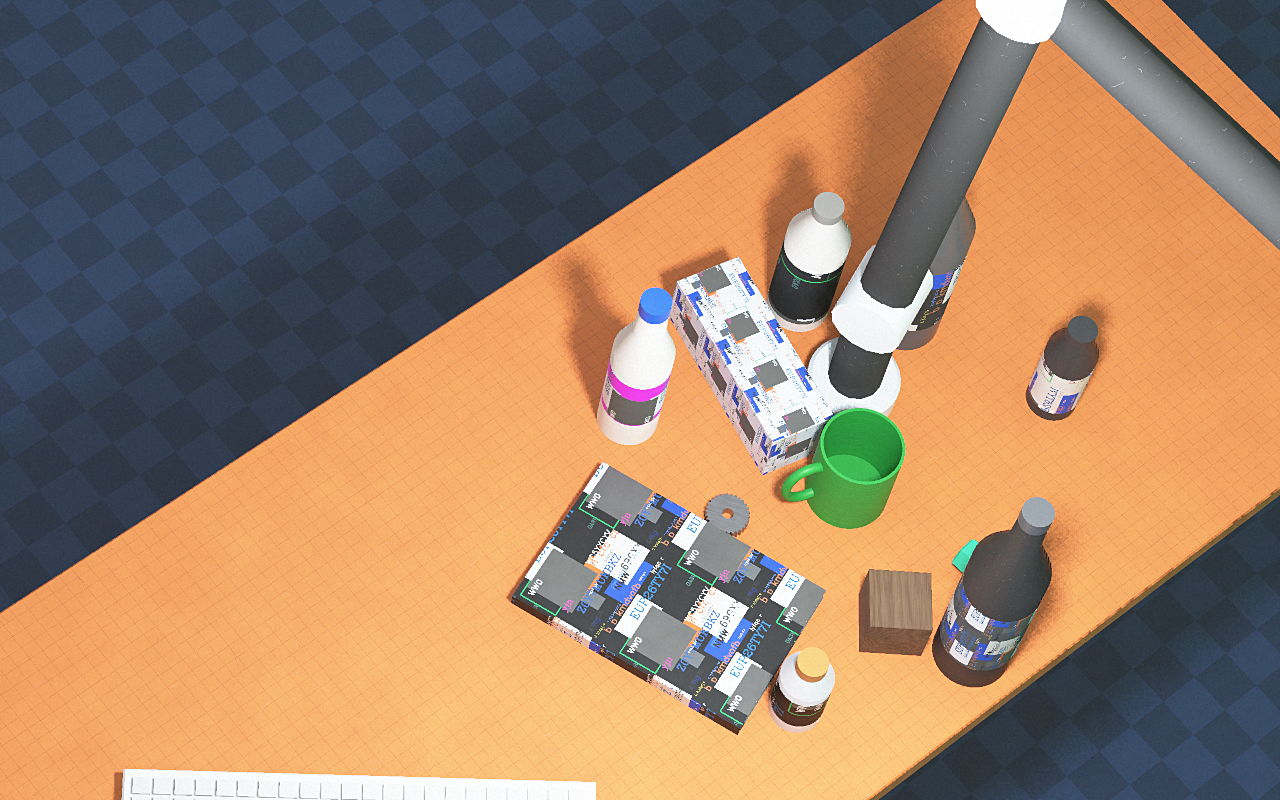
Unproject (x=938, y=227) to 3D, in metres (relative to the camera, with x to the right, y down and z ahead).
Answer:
(0.269, -0.155, 3.254)

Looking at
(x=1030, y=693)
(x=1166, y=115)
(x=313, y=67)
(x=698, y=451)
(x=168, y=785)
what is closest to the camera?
(x=1166, y=115)

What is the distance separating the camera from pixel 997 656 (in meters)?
3.39

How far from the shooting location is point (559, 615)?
3.42 m

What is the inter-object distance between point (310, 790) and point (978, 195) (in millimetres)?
957

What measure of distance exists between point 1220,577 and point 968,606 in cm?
102.0

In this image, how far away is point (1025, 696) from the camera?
4172mm

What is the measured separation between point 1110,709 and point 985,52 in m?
1.36

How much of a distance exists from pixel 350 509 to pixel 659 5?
51.04 inches

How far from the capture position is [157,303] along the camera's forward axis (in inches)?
168.45

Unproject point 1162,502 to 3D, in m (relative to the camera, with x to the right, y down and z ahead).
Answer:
(0.517, 0.101, 3.572)

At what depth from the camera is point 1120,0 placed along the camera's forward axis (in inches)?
151.84

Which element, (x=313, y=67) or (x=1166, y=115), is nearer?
(x=1166, y=115)

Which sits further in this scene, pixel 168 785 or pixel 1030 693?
pixel 1030 693

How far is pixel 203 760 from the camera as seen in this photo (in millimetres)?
3322

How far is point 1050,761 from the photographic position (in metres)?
4.14

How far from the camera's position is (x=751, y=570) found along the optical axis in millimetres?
3463
